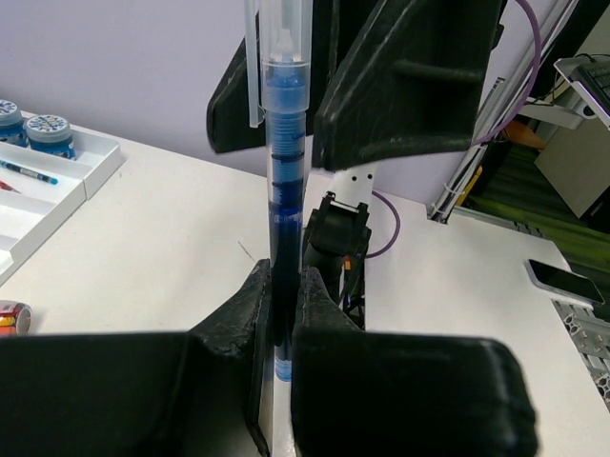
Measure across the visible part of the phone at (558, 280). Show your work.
Physical span ≈ 15.7 cm
Opposite edges: (528, 271), (600, 294)
Apparent span = √((600 − 528)² + (294 − 271)²) = 76 px
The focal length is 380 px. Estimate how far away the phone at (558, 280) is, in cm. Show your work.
Depth = focal length × physical span / apparent span = 380 × 15.7 / 76 = 78.5 cm
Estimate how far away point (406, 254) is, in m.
0.709
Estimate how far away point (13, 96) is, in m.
0.789
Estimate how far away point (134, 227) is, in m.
0.591
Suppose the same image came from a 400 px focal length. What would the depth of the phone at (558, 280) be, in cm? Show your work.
Depth = focal length × physical span / apparent span = 400 × 15.7 / 76 = 82.6 cm
